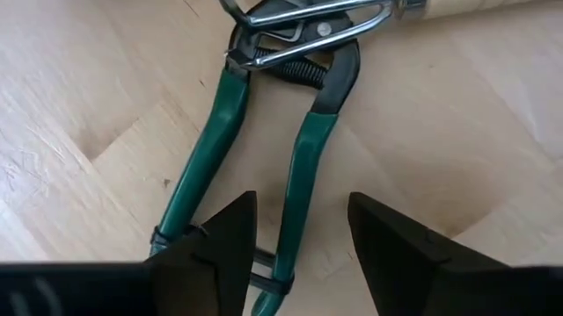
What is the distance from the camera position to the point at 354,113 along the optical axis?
0.342 ft

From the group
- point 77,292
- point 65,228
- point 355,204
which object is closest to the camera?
point 77,292

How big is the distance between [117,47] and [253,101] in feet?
0.20

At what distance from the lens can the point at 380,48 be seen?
10.1 cm

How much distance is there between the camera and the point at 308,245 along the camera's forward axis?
112 millimetres

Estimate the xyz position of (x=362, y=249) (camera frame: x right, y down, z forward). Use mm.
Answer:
(27, 31, 93)

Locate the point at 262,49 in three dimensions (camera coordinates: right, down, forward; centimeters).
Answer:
(-0.6, -3.7, 9.7)

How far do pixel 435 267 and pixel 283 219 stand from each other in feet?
0.18

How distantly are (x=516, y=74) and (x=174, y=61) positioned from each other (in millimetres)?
123

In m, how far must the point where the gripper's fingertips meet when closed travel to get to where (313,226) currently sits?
0.009

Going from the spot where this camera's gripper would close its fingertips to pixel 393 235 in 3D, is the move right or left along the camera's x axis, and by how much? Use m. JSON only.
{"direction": "right", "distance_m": 0.019}

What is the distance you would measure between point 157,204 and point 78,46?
7.3cm

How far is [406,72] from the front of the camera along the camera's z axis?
0.10 meters

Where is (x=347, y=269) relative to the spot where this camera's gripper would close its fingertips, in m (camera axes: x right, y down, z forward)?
(0.015, 0.025, 0.001)

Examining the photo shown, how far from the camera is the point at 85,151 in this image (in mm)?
121

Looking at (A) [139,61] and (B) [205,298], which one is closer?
(B) [205,298]

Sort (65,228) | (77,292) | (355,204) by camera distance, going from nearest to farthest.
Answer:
(77,292) < (355,204) < (65,228)

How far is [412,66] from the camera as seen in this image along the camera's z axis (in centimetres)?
10.0

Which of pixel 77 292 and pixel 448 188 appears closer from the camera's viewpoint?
pixel 77 292

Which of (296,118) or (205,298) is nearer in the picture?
(205,298)

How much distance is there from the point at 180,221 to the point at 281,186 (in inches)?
1.55

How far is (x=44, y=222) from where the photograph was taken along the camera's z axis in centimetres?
12.6

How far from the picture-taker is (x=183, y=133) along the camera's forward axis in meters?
0.11

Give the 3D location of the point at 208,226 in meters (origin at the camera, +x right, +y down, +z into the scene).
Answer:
(-0.018, 0.018, 0.074)

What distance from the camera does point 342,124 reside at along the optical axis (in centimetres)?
10.5

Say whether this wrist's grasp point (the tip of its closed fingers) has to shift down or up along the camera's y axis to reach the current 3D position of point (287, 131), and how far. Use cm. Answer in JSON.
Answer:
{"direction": "up", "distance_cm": 2.8}

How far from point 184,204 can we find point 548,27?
0.449ft
